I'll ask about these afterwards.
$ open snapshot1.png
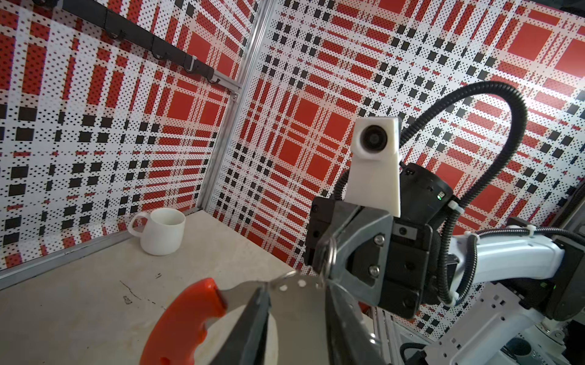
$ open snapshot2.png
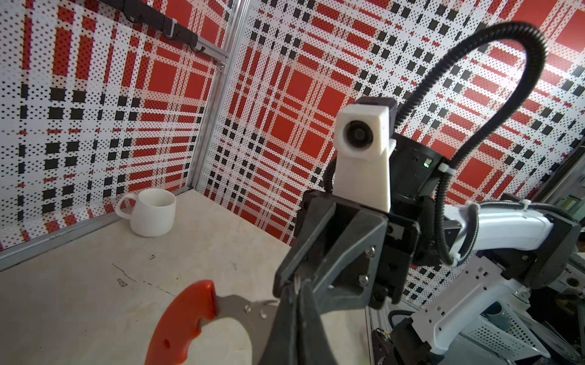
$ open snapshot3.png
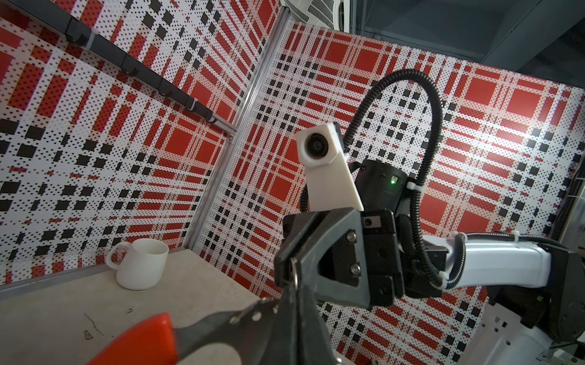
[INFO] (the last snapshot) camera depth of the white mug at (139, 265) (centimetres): 48.3
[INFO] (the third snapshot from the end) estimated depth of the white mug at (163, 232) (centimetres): 51.3
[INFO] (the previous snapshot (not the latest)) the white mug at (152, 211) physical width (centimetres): 14.5
